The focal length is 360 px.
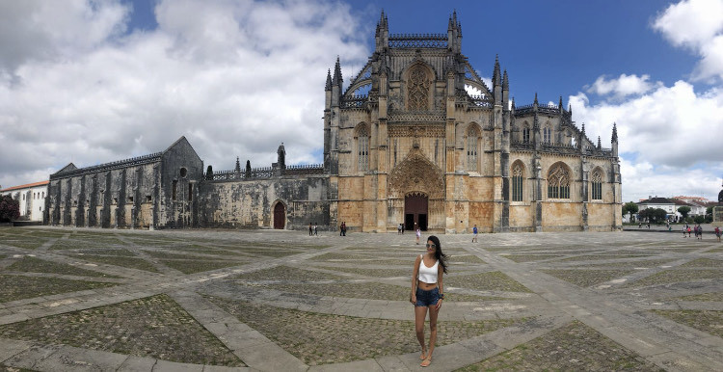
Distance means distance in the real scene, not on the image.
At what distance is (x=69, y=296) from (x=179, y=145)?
39.8m

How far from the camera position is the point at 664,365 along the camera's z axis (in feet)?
15.5

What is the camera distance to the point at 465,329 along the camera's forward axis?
6332mm

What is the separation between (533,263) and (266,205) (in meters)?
31.6

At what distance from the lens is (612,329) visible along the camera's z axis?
6297mm

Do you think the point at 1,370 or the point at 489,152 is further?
the point at 489,152

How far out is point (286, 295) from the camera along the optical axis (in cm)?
870

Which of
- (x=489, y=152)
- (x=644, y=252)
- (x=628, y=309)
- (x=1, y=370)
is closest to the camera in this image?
(x=1, y=370)

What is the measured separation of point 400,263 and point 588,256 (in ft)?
30.2

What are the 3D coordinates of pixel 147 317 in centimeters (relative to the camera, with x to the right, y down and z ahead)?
(-403, 248, 672)

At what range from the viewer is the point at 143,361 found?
15.6 ft

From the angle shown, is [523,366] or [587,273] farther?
[587,273]

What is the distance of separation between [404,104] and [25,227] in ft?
172

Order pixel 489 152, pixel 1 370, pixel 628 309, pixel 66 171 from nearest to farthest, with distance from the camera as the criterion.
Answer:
1. pixel 1 370
2. pixel 628 309
3. pixel 489 152
4. pixel 66 171

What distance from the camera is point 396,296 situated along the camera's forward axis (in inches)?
340

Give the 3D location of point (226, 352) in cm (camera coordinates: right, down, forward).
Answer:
(-196, 240, 515)

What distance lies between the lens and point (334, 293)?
29.3 feet

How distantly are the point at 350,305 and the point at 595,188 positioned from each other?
146 feet

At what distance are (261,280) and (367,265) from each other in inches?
181

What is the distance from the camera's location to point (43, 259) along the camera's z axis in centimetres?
1413

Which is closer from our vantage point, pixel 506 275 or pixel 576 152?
pixel 506 275

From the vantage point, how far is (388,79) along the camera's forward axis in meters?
35.7

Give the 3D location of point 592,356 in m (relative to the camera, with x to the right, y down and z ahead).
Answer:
(3.33, 2.45, 5.14)
